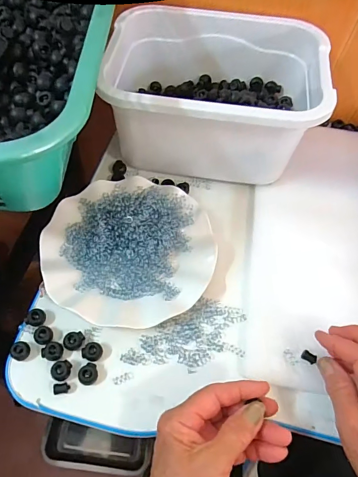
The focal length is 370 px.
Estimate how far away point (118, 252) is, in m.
0.384
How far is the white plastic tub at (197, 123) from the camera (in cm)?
44.8
